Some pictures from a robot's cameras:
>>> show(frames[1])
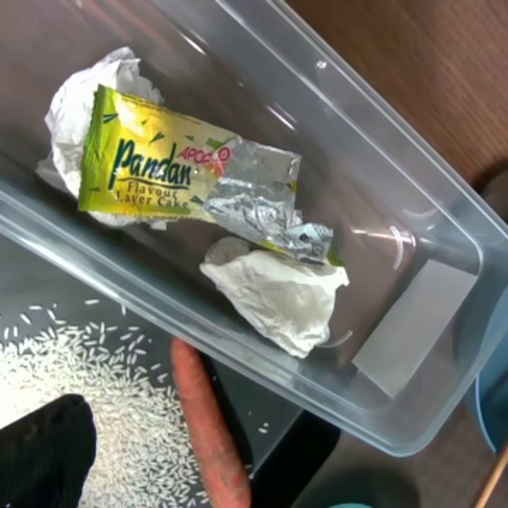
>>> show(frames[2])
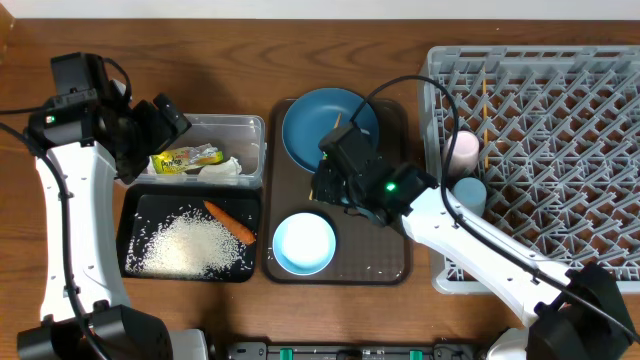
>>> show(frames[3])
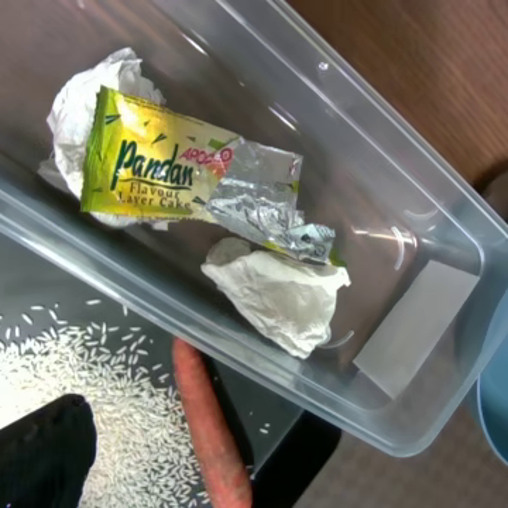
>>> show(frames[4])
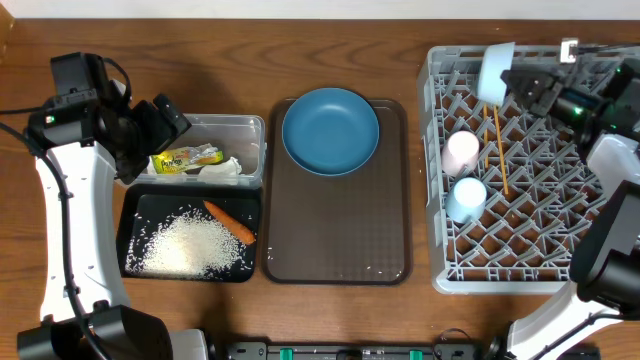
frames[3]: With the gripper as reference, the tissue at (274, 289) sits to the left.
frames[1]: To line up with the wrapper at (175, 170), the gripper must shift left.
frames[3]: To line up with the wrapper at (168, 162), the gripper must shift left.
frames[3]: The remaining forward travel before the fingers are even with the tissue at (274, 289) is 15.6 centimeters.
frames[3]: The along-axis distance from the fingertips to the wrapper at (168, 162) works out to 15.3 centimeters.
